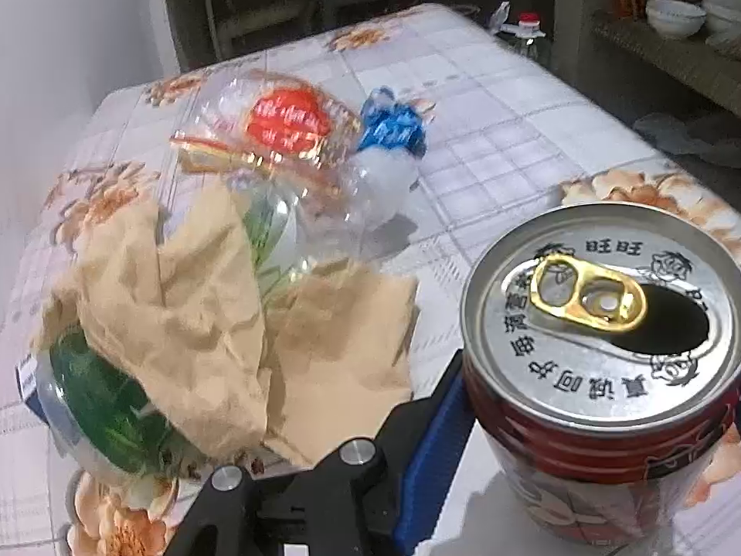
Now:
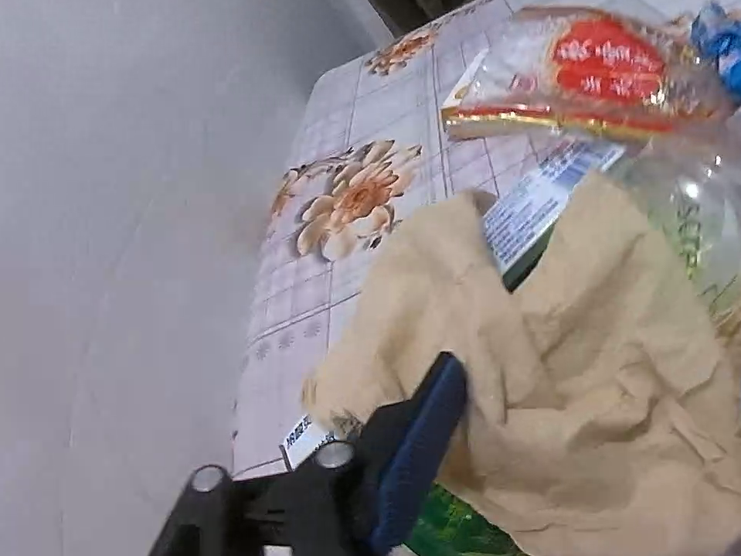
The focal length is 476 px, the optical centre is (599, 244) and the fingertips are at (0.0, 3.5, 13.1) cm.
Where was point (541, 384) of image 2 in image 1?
[157, 299]
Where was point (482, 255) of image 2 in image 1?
[149, 222]
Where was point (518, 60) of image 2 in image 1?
[228, 108]
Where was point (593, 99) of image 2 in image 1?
[265, 146]
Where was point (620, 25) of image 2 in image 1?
[312, 96]
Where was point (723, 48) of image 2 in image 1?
[373, 121]
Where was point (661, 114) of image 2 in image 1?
[310, 165]
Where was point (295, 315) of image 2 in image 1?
[43, 290]
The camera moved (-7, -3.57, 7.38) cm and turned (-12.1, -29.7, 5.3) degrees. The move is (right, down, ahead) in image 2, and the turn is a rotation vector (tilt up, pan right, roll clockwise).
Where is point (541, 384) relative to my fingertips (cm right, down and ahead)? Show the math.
In image 1: (157, 299)
Lens distortion: too large to triangulate
Depth by eye ~ 11.2 cm
Right of the camera = (x - centre x) * depth / focal length = (541 - 599) * 11.2 / 476 = -1.4 cm
Down from the camera = (y - centre y) * depth / focal length = (384 - 244) * 11.2 / 476 = 3.3 cm
Offset = (right, down, depth) - fingertips = (-1.4, 3.3, 11.2) - (0.0, 3.5, 13.1) = (-1.4, -0.2, -1.9) cm
Between the fingers? yes
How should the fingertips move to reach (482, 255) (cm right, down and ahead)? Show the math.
In image 1: (149, 222)
Lens distortion: too large to triangulate
Depth by eye ~ 13.7 cm
Right of the camera = (x - centre x) * depth / focal length = (482 - 599) * 13.7 / 476 = -3.4 cm
Down from the camera = (y - centre y) * depth / focal length = (255 - 244) * 13.7 / 476 = 0.3 cm
Offset = (right, down, depth) - fingertips = (-3.4, 0.3, 13.7) - (0.0, 3.5, 13.1) = (-3.4, -3.2, 0.6) cm
Between the fingers? no
